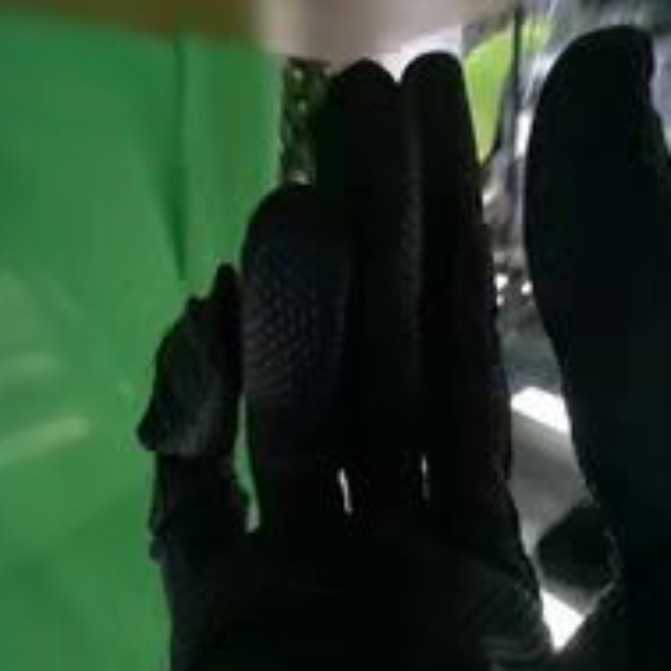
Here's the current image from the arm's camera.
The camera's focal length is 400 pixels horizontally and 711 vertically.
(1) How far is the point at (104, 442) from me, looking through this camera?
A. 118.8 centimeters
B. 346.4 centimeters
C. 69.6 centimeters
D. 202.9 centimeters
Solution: A
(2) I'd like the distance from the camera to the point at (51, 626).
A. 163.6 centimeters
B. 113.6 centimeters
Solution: B
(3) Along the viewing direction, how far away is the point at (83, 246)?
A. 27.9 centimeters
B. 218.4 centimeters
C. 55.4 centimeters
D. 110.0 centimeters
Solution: D
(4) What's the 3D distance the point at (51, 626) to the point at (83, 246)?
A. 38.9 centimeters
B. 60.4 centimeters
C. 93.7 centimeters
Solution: B
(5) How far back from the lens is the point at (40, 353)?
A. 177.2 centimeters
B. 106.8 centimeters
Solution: B
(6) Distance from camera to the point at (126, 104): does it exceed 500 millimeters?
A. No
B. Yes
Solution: B
